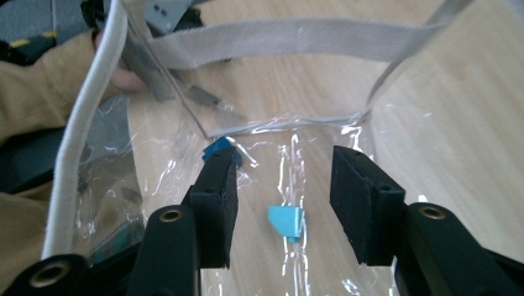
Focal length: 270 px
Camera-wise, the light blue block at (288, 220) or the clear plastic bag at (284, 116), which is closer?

The light blue block

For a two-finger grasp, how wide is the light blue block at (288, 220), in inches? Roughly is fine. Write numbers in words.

One inch

